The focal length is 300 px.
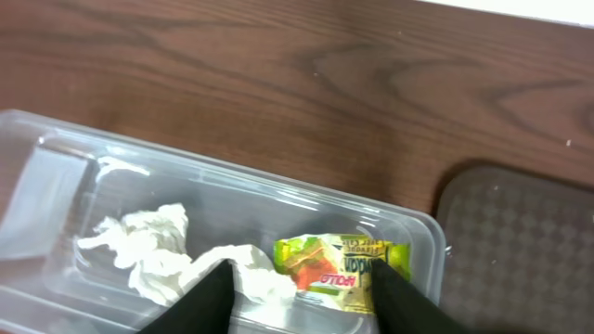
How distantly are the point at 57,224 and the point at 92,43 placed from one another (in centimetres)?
20.7

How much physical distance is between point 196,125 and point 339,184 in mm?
161

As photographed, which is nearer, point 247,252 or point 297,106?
point 247,252

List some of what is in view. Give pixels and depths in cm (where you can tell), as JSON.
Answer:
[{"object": "clear plastic tub", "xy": [56, 176]}, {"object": "tissue wads", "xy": [152, 250], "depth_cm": 24.4}, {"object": "green-and-yellow printed wrapper", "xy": [336, 265], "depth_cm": 23.3}]

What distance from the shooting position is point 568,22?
320 millimetres

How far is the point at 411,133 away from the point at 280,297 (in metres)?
0.201

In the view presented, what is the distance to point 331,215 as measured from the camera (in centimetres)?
28.9

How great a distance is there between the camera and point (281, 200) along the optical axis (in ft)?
0.966

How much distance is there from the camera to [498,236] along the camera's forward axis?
0.278 meters

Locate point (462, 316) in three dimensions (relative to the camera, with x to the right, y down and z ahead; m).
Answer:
(0.145, 0.132, 0.265)

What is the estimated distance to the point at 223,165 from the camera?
306 millimetres

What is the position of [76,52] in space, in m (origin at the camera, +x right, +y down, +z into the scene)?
(-0.257, -0.133, 0.343)

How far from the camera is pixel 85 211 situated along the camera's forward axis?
11.91 inches

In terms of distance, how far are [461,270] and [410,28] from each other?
10.02 inches

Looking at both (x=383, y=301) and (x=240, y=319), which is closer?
(x=383, y=301)

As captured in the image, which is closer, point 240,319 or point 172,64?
point 240,319

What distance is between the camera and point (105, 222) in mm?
286

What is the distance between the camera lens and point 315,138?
30.8cm
